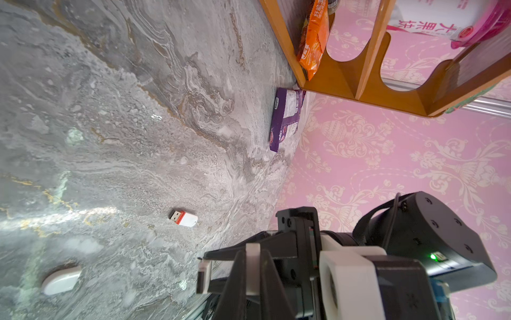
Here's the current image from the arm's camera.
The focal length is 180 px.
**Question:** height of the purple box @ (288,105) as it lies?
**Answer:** about 1.3 in

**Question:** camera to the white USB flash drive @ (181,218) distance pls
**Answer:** about 9.7 in

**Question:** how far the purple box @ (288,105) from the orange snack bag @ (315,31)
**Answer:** about 5.6 in

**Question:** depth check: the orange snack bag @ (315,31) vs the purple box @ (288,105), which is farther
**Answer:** the purple box

